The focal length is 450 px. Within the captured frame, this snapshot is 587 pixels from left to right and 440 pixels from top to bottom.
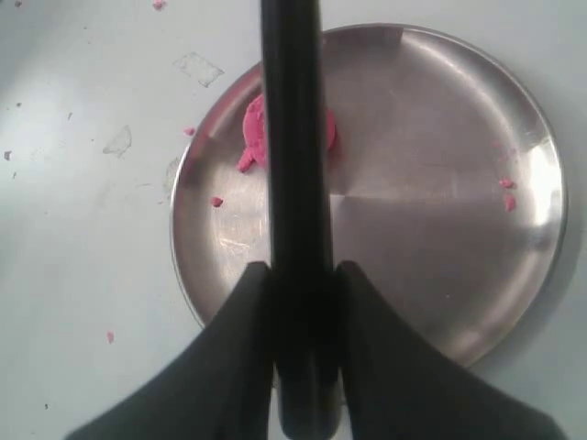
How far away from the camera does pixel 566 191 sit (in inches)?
10.94

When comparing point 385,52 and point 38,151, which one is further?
point 38,151

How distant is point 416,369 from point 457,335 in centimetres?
21.4

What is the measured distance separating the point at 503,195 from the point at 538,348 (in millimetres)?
94

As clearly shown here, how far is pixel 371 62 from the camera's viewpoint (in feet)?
1.16

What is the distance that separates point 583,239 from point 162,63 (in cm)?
41.4

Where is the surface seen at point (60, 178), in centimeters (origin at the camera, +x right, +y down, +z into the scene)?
(-23.4, -2.2, 46.0)

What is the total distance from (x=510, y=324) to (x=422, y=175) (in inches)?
4.27

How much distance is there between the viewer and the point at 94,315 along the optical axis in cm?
38.0

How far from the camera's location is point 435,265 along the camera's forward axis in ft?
0.94

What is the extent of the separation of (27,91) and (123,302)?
32.2 cm

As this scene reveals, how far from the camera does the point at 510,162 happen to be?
30.0cm

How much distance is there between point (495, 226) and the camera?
0.937ft

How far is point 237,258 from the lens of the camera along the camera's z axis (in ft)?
1.11

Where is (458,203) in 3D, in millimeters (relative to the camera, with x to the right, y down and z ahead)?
(109, 2, 299)

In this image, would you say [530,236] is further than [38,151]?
No

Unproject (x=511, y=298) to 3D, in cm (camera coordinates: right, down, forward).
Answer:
(12.8, 5.8, 26.7)

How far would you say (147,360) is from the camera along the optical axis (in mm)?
347

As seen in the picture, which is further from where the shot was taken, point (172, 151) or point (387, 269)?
point (172, 151)

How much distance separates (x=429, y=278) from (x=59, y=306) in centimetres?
31.3

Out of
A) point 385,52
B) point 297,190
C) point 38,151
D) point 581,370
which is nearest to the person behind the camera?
point 297,190

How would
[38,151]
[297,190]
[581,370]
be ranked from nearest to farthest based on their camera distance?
1. [297,190]
2. [581,370]
3. [38,151]

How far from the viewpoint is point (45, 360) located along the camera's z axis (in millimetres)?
378
